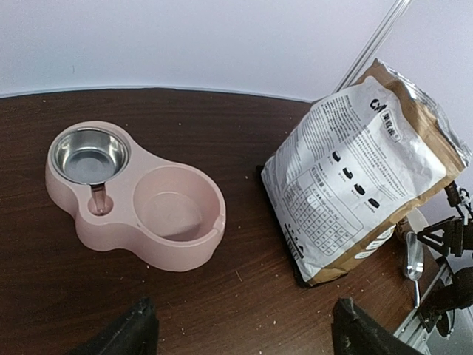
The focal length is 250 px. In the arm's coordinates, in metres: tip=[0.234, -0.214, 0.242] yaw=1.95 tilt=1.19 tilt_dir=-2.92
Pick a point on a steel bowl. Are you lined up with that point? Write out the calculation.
Steel bowl: pixel (89, 155)
Where the gripper would land, going straight down: (172, 344)
Gap right in the image ≈ -0.188 m
Gap up in the image ≈ 0.242 m
Image right, in the arm's axes = (cos(yaw), sin(yaw)) = (cos(1.95), sin(1.95)) = (-0.370, 0.929)
Image up, in the arm's axes = (-sin(yaw), cos(yaw)) = (-0.929, -0.370)
Move = gap right × image right + gap up × image up = -0.188 × (-0.370, 0.929) + 0.242 × (-0.929, -0.370) = (-0.155, -0.264) m
Target = tip + move = (0.234, -0.214) + (-0.155, -0.264) = (0.079, -0.478) m
Length of the move = √((-0.155)² + (-0.264)²) = 0.306 m
Lined up (within 0.02 m)? 0.306 ≥ 0.02, so no
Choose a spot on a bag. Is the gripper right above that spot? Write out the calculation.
Bag: pixel (375, 148)
Where the gripper would land, going straight down: (172, 344)
Gap right in the image ≈ 0.177 m
Gap up in the image ≈ 0.200 m
Image right, in the arm's axes = (cos(yaw), sin(yaw)) = (cos(1.95), sin(1.95)) = (-0.370, 0.929)
Image up, in the arm's axes = (-sin(yaw), cos(yaw)) = (-0.929, -0.370)
Move = gap right × image right + gap up × image up = 0.177 × (-0.370, 0.929) + 0.200 × (-0.929, -0.370) = (-0.251, 0.090) m
Target = tip + move = (0.234, -0.214) + (-0.251, 0.090) = (-0.017, -0.124) m
Length of the move = √((-0.251)² + 0.090²) = 0.267 m
Lined up (within 0.02 m)? 0.267 ≥ 0.02, so no
